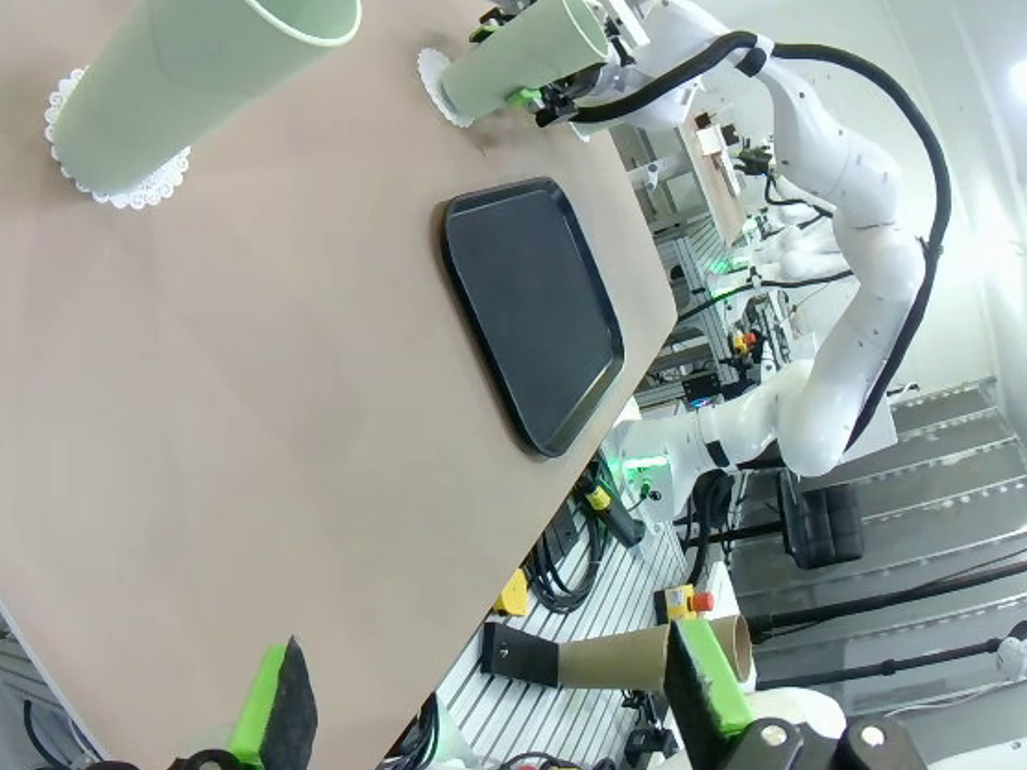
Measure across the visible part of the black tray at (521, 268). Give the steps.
Real span ≈ 26.4 cm
Edge pixels: (490, 190), (587, 422)
Span in the image = √((587 - 490)² + (422 - 190)²) = 251 px
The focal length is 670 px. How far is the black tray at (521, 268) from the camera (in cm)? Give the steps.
Depth = focal length × real span / span in the image = 670 × 26.4 / 251 = 70.5 cm
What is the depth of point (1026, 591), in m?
2.834
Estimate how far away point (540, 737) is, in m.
0.771
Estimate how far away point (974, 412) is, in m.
4.067
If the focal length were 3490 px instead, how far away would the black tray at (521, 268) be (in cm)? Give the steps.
Depth = focal length × real span / span in the image = 3490 × 26.4 / 251 = 367.1 cm
